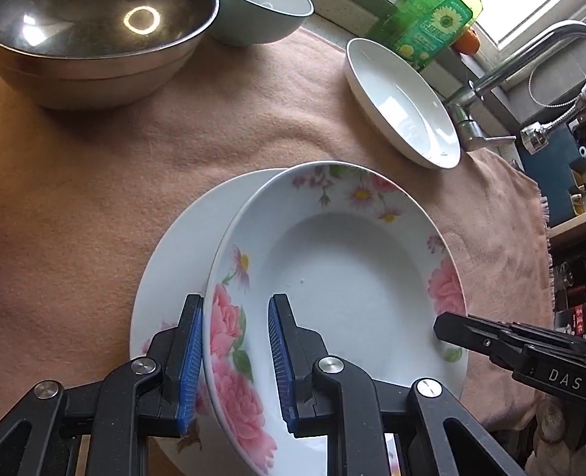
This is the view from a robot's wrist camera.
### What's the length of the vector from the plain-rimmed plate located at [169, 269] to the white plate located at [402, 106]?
34.5 centimeters.

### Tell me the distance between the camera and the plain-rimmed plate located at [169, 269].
14.1 centimeters.

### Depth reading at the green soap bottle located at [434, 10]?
33.0 centimeters.

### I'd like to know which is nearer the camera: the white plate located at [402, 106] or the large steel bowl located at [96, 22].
The large steel bowl.

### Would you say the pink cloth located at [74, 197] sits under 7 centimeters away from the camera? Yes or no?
No.

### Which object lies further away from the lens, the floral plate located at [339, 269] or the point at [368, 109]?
The point at [368, 109].

